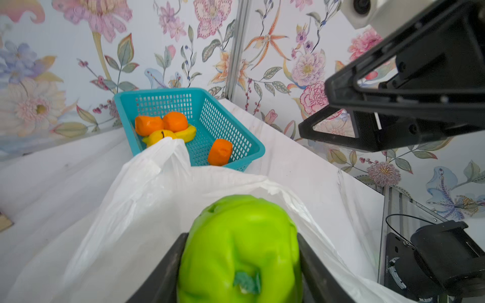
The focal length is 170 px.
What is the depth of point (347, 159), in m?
0.636
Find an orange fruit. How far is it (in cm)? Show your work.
Location: (221, 149)
Edge pixels: (210, 149), (229, 156)
Size in the image = sqrt((229 - 210)^2 + (156 - 149)^2) = 20 px
Real size ≈ 5.2 cm
Distance from the camera = focal length * real size / size in the image = 170 * 5.2 / 20 = 44.2 cm
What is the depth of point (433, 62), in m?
0.112
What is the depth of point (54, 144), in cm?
44.1
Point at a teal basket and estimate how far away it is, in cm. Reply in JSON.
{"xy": [216, 124], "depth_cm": 52.9}
